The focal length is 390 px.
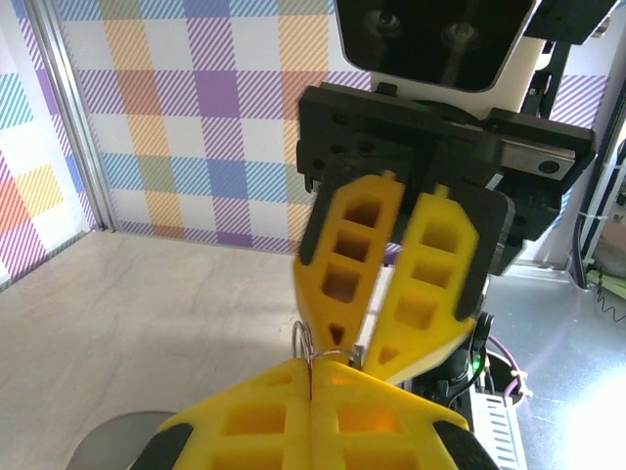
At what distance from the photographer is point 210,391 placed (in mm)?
499

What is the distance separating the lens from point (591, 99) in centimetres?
59.5

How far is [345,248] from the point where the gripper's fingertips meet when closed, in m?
0.046

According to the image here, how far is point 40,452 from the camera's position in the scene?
16.89 inches

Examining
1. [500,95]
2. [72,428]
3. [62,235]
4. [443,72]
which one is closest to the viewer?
[443,72]

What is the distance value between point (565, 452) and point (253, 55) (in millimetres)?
737

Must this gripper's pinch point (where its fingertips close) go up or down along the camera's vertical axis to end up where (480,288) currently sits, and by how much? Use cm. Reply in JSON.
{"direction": "up", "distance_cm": 2.0}

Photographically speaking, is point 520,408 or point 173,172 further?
point 173,172

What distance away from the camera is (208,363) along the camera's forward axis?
53.9 centimetres

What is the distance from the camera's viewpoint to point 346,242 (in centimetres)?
12.3

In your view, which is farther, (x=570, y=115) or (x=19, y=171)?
(x=19, y=171)

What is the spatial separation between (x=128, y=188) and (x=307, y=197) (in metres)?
0.439

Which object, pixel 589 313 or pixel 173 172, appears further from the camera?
pixel 173 172

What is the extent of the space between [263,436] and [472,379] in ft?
1.460

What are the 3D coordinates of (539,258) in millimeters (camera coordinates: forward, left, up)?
(734, -447, -42)

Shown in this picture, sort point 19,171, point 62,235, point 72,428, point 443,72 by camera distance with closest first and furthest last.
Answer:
point 443,72
point 72,428
point 19,171
point 62,235

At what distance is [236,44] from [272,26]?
77 mm

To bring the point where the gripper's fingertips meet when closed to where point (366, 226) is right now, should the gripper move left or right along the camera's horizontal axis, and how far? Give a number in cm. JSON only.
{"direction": "right", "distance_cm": 1.8}

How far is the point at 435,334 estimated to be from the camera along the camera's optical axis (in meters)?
0.109

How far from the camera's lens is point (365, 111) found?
0.429 ft

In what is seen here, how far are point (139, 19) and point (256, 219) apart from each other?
448 millimetres

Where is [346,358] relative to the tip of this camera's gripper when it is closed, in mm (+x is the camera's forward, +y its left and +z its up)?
(17, -10, 0)

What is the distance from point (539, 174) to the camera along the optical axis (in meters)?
0.132

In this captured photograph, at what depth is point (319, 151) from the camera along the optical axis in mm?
150

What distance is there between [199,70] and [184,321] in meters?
0.470

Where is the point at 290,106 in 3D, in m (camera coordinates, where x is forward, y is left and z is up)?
(0.724, 0.031, 0.245)

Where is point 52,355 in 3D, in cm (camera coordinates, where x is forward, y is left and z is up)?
(55.4, 37.2, -17.4)
